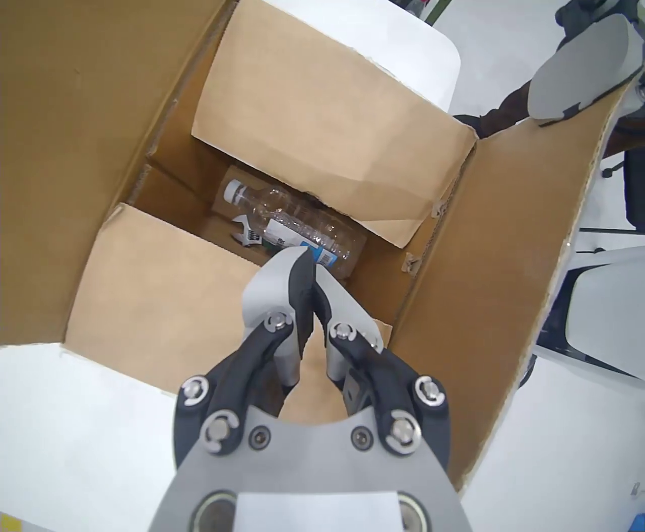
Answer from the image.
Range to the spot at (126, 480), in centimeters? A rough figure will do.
Depth: 32 cm.
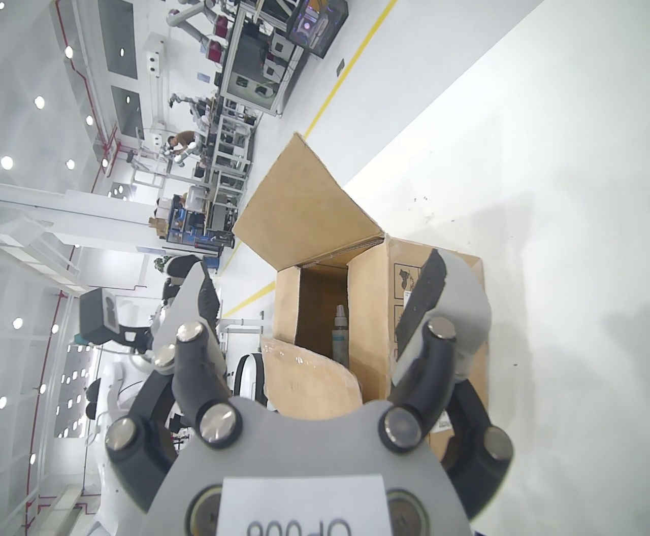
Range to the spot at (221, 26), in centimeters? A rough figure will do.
Depth: 293 cm.
